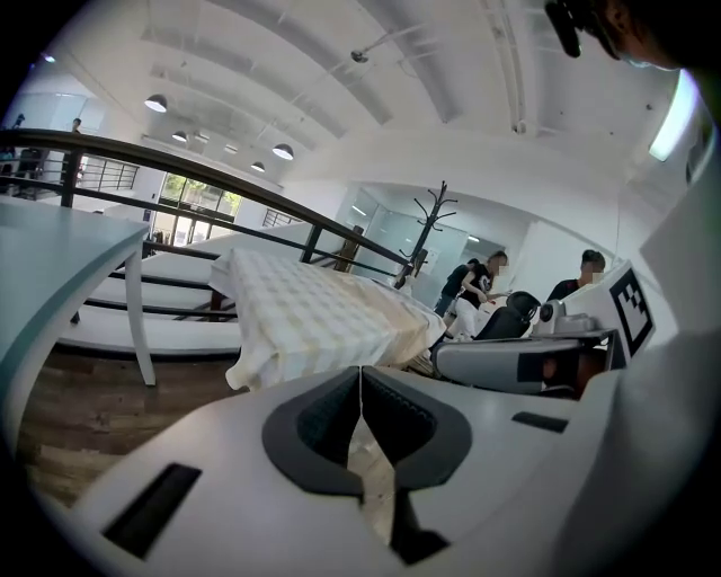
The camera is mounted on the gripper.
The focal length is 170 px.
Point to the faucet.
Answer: Not in frame
Find the distance between the tablecloth located at (314, 322) and the camera. (Unit: cm)
Answer: 37cm
